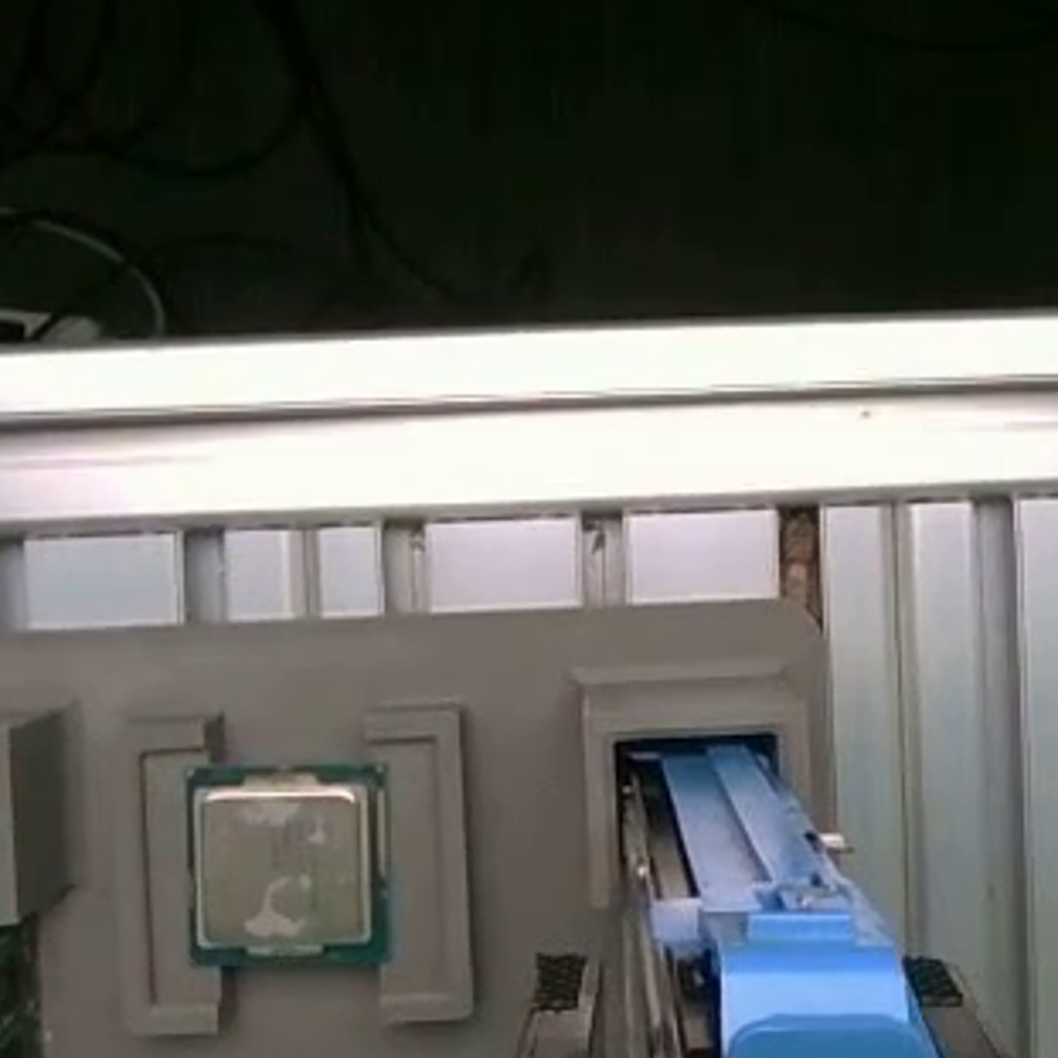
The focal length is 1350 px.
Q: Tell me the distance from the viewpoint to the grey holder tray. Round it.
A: From the viewpoint of this photo, the grey holder tray is 26 cm away.
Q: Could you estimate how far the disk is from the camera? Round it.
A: The scene depth at the disk is 12 cm.
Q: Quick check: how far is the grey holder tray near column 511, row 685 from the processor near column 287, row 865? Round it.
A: The segment joining the grey holder tray and the processor has a length of 5 cm.
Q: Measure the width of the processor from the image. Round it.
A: In reality, the processor is 4 cm wide.
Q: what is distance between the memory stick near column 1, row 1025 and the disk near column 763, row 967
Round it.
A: The 3D distance between the memory stick and the disk comes to 19 cm.
